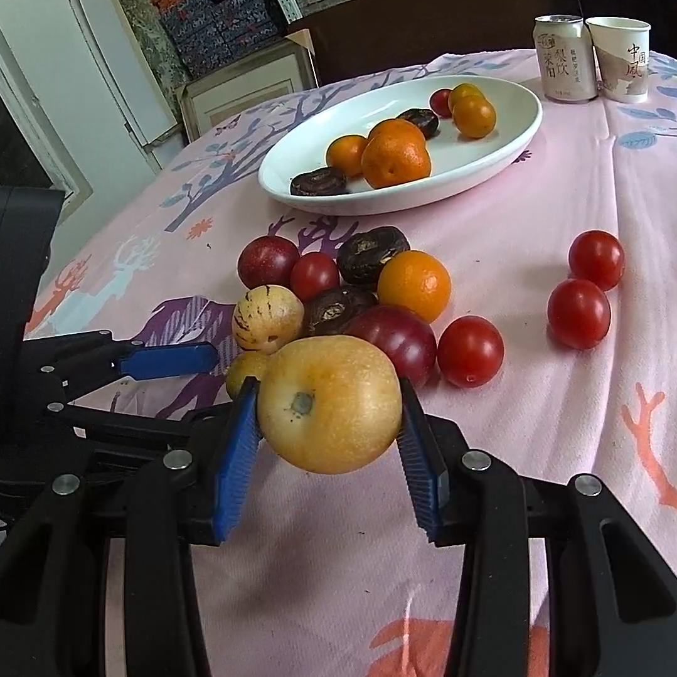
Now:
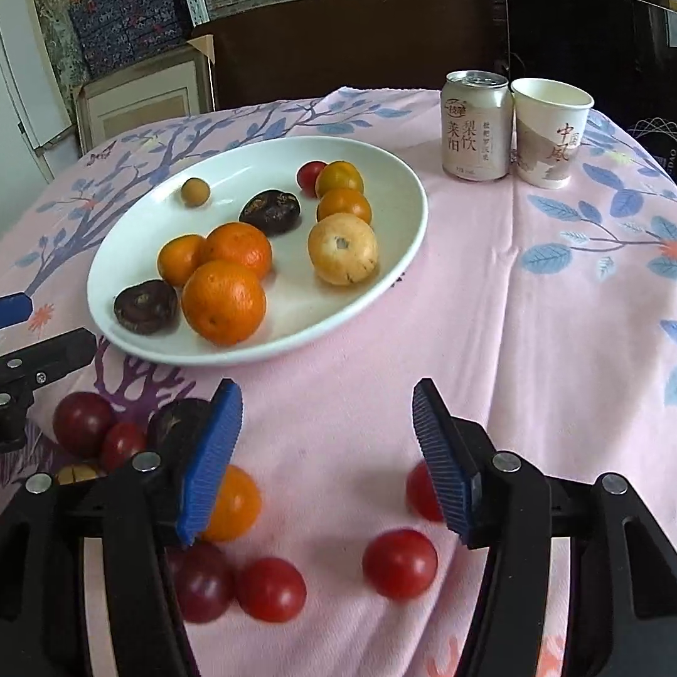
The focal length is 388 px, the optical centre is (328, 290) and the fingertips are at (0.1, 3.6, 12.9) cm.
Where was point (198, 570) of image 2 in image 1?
[396, 329]
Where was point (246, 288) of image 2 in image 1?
[416, 150]
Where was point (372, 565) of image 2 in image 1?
[556, 313]
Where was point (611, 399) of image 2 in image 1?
out of view
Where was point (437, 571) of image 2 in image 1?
[610, 324]
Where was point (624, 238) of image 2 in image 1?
out of view
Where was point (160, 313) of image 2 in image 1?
[336, 183]
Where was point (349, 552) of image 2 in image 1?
[531, 325]
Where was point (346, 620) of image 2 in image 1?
[538, 388]
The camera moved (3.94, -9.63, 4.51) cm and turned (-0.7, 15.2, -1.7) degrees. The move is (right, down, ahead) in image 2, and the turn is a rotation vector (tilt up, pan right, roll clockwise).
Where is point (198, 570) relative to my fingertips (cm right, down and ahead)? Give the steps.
Same point in image 1: (396, 329)
Lens distortion: too large to triangulate
Depth ≈ 11.4 cm
Right of the camera ≈ -5.0 cm
Down from the camera ≈ 10.8 cm
From the fingertips = (right, down, depth) - fingertips = (-5.0, 10.8, 11.4) - (0.1, 3.6, 12.9) = (-5.1, 7.2, -1.5) cm
Between the fingers? no
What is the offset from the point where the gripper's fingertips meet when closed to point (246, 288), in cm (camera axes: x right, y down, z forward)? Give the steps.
Same point in image 1: (416, 150)
Lens distortion: too large to triangulate
Depth ≈ 19.9 cm
Right of the camera = (x - centre x) * depth / focal length = (246 - 328) * 19.9 / 388 = -4.2 cm
Down from the camera = (y - centre y) * depth / focal length = (288 - 290) * 19.9 / 388 = -0.1 cm
From the fingertips = (right, down, depth) - fingertips = (-4.2, -0.1, 19.9) - (0.1, 3.6, 12.9) = (-4.3, -3.7, 7.0) cm
Between the fingers? no
